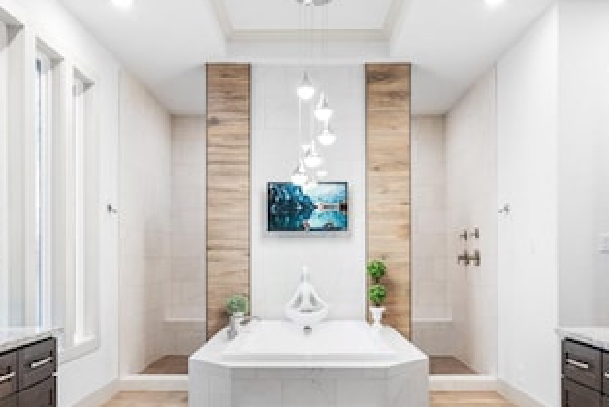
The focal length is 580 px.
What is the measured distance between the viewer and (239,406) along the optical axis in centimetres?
308

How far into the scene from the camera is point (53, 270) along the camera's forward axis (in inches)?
158

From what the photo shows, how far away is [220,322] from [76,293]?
4.16ft

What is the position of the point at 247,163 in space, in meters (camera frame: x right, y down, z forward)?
(-0.52, -0.34, 5.48)

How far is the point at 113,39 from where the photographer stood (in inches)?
195

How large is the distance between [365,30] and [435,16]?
37.5 inches

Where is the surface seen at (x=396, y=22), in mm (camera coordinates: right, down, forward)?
(755, -1448, 4998)

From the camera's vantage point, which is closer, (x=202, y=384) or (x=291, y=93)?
(x=202, y=384)

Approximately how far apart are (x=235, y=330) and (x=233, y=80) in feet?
7.62

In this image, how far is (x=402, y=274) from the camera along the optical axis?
17.5ft

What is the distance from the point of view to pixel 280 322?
5.17m

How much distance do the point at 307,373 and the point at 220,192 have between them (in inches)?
105

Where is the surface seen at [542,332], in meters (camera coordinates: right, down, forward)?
(1.74, 0.95, 4.16)

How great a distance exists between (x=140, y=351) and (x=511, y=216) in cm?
374

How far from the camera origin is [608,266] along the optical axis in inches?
154

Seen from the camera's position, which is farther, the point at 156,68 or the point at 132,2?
the point at 156,68

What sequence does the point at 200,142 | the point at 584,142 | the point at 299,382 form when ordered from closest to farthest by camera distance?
the point at 299,382 → the point at 584,142 → the point at 200,142

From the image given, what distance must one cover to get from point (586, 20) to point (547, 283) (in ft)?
5.94

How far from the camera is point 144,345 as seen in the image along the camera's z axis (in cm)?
592

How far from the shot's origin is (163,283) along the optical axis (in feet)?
22.4

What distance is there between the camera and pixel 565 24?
164 inches

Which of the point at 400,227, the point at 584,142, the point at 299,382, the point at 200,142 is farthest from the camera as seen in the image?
the point at 200,142
